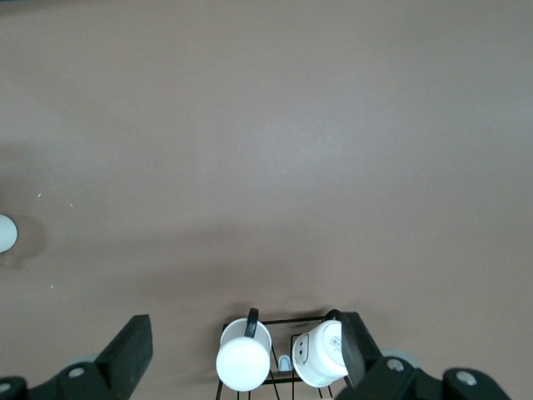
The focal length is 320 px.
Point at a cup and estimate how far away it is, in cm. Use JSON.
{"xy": [243, 357], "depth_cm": 49.8}
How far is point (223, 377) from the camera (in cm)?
50.0
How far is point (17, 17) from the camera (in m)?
0.61
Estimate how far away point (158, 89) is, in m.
0.62
